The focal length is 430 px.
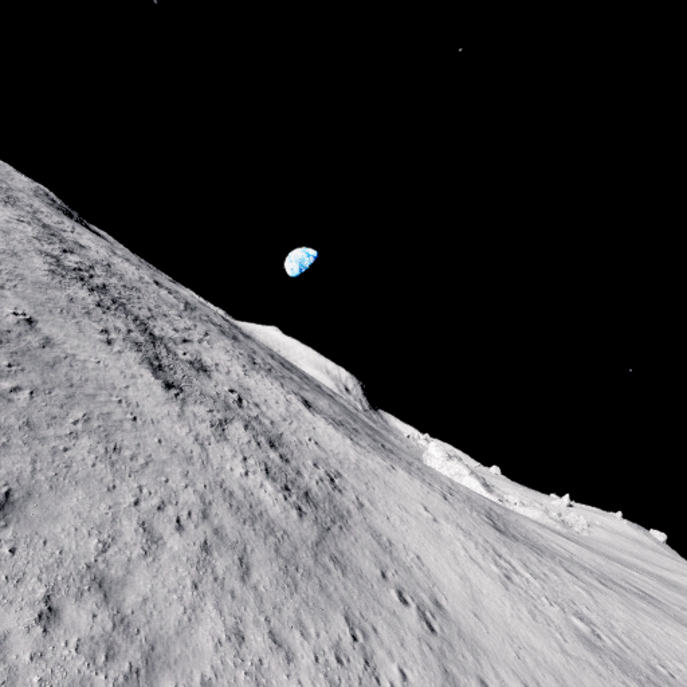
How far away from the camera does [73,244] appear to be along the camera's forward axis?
42376 millimetres

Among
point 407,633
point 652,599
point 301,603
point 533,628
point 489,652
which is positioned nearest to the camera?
point 301,603

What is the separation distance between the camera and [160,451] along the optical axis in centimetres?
1410

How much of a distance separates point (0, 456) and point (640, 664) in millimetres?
27519

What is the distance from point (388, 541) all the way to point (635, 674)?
41.5 ft

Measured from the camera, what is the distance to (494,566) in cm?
2322

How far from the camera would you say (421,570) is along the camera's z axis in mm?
17671

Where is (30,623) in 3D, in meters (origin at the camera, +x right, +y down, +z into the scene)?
(-5.09, 4.56, 6.78)

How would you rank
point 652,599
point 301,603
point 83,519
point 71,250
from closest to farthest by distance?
1. point 83,519
2. point 301,603
3. point 652,599
4. point 71,250

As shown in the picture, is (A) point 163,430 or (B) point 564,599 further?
(B) point 564,599

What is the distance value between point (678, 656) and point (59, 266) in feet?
145

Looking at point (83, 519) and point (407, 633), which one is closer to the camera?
point (83, 519)

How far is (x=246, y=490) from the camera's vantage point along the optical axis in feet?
50.2

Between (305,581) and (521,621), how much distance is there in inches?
463

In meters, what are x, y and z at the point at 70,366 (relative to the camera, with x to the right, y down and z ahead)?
(-10.08, 0.91, 15.65)

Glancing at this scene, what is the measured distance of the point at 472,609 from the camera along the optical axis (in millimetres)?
16908

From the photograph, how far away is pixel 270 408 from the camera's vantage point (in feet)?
94.4

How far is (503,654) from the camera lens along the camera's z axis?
49.2 ft

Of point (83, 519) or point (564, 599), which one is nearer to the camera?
point (83, 519)

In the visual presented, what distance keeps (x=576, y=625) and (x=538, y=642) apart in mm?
5397

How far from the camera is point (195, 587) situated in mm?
9623

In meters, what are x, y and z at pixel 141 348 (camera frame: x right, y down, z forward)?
(-11.02, 0.32, 23.21)

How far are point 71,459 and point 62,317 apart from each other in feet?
37.7
